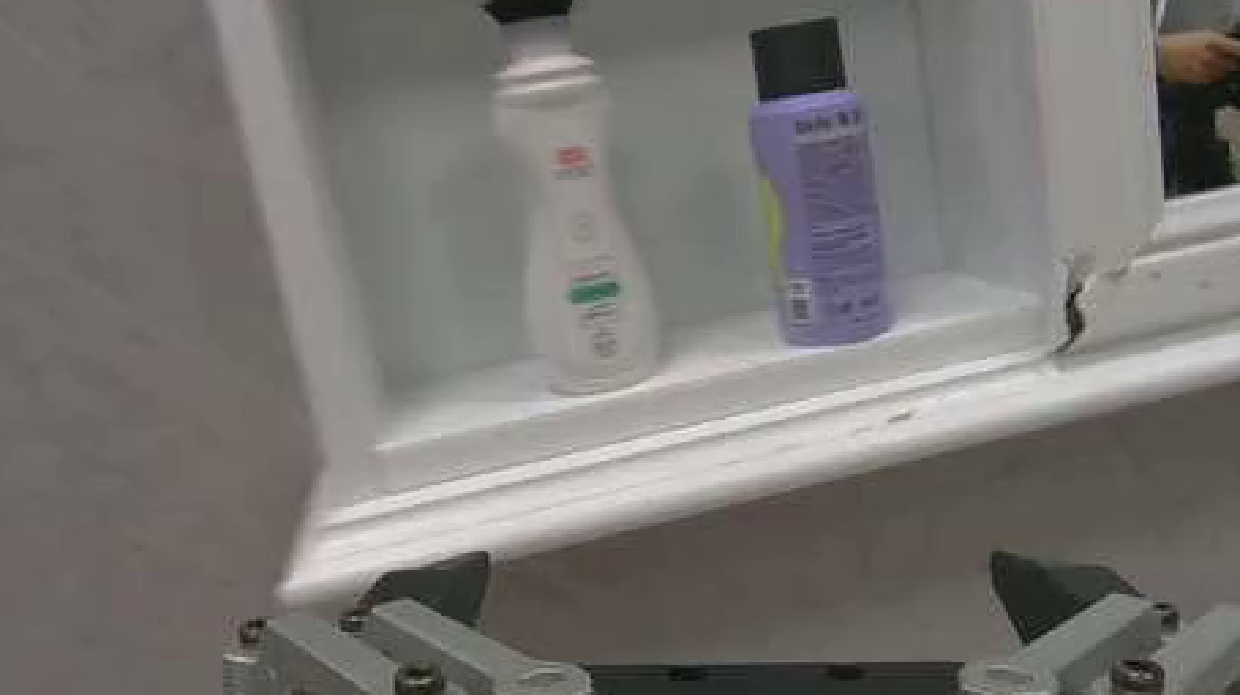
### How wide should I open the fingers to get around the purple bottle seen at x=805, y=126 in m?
0.042 m

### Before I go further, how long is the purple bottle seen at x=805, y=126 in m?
0.120 m

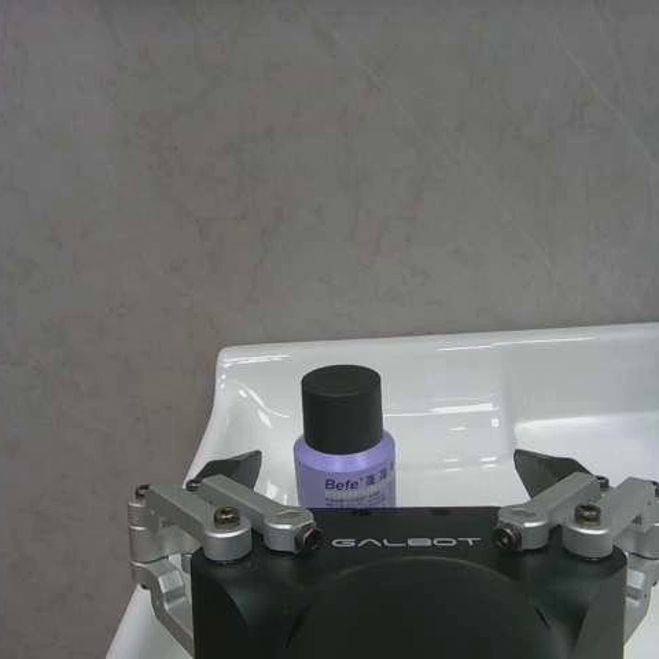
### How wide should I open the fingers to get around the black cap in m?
0.032 m

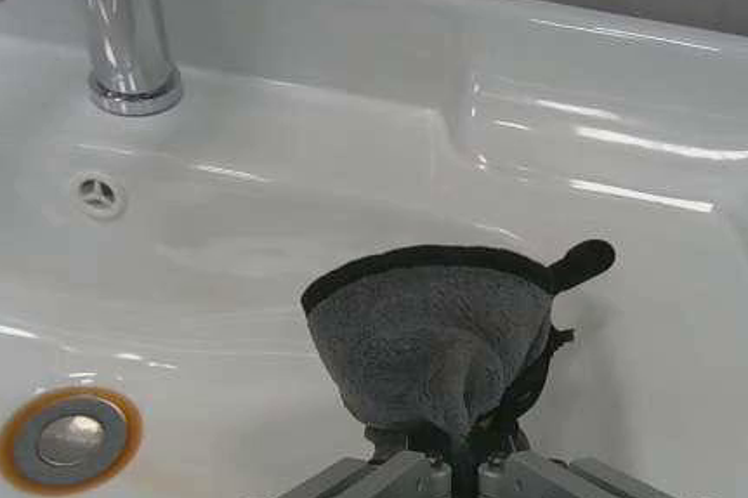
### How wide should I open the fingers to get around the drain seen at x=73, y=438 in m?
0.071 m

